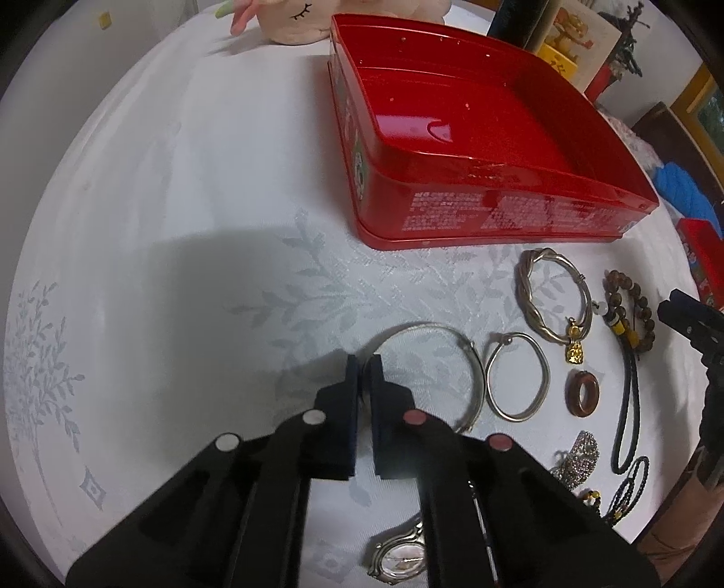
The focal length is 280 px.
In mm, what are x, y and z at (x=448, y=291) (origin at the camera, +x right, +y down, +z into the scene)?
(45, -4, 143)

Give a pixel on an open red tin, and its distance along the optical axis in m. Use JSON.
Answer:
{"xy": [498, 217], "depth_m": 0.125}

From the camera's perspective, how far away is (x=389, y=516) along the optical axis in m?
0.104

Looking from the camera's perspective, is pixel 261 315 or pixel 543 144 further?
pixel 543 144

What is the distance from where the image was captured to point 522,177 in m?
0.096

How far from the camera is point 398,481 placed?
11.0cm

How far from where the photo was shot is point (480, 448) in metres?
0.068

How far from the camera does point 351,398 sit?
91mm

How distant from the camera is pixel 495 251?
0.155 metres

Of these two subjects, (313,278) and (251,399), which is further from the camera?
(313,278)

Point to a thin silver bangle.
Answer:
(423,324)

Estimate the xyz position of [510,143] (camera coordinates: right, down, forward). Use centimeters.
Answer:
(13.4, -14.1, 19.9)

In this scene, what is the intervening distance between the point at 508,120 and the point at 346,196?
21.3 centimetres

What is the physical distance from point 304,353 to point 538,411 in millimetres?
133

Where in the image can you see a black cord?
(627, 407)

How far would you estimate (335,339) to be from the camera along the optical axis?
12.9 cm

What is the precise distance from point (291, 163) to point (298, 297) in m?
0.091

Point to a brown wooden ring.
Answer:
[571,394]

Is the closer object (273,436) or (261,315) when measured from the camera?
(273,436)

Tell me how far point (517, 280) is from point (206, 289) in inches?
7.02

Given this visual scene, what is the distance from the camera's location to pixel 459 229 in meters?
0.133

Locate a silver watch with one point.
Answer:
(398, 557)

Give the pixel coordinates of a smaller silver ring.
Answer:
(516, 419)
